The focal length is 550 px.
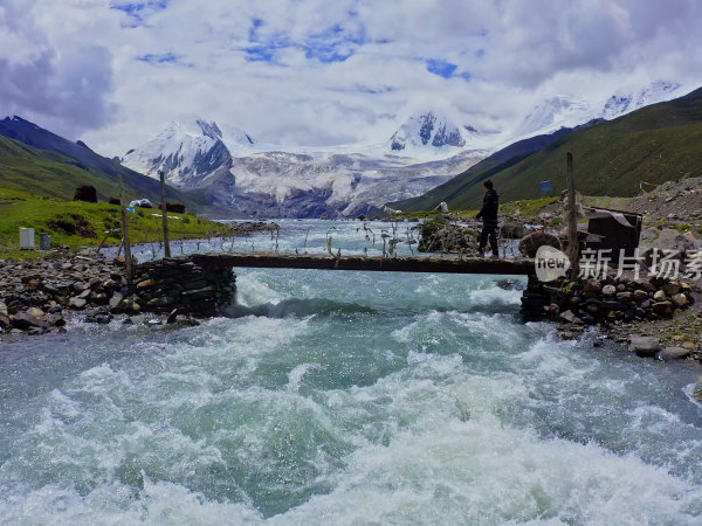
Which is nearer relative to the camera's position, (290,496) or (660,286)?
(290,496)

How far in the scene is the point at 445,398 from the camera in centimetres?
1352

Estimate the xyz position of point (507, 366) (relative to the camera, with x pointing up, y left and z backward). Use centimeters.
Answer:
(-301, -453, -1612)

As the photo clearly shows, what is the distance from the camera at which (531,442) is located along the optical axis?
36.9 feet

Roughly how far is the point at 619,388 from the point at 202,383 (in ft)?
35.2

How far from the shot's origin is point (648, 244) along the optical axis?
25.6m

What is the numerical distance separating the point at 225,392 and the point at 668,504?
32.1 ft

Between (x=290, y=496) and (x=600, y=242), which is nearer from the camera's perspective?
(x=290, y=496)

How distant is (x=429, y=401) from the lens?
43.9 feet

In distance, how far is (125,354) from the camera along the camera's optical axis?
17.4 meters

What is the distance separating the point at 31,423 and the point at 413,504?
8.87 meters

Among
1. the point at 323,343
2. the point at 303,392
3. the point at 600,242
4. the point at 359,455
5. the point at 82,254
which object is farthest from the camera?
the point at 82,254

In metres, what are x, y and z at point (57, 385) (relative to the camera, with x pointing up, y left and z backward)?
(-3.35, 8.02, -14.60)

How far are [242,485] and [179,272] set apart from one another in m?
15.2

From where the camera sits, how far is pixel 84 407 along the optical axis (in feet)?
43.0

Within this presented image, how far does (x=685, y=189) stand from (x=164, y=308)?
48.9 metres

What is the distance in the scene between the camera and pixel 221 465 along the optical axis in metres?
10.5

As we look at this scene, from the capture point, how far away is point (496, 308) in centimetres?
2433

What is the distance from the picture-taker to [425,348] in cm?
1791

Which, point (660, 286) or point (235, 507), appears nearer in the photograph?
point (235, 507)

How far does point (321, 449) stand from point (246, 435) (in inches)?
68.4

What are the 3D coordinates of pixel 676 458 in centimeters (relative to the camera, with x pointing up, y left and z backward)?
(-368, -609, -1054)

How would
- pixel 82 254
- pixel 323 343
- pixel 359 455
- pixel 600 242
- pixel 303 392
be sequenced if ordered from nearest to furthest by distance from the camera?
1. pixel 359 455
2. pixel 303 392
3. pixel 323 343
4. pixel 600 242
5. pixel 82 254
